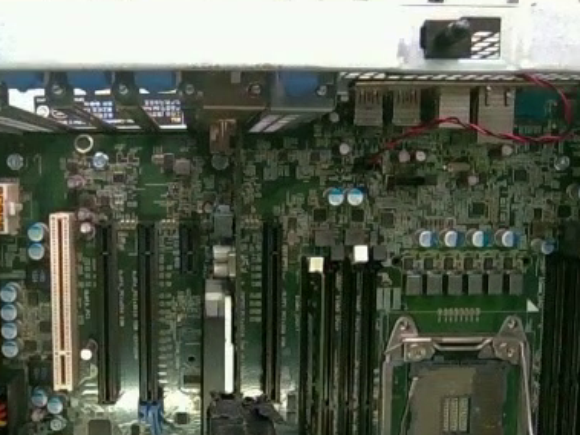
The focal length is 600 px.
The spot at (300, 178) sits 30 cm from the camera.
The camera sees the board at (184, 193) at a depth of 29 cm.
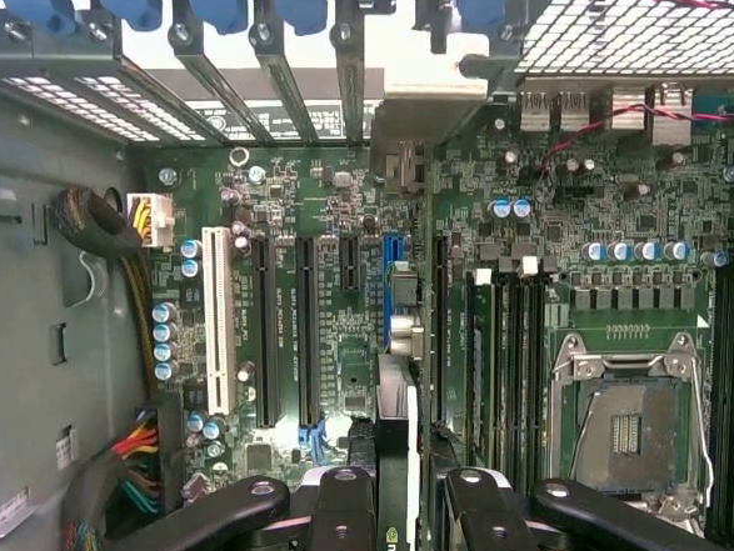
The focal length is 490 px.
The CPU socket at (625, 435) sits 24 cm from the camera.
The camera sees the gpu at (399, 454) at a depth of 13 cm.
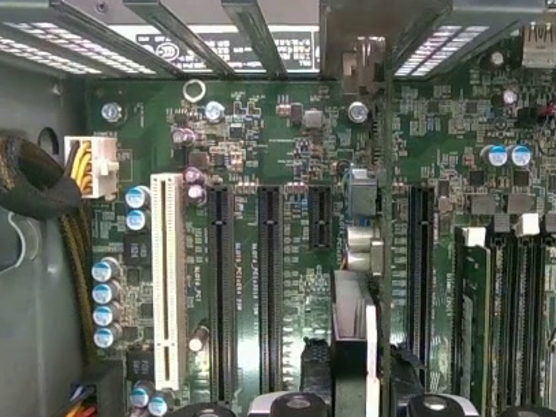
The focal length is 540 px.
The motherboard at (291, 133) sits 22 cm from the camera.
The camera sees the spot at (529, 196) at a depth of 21 cm.
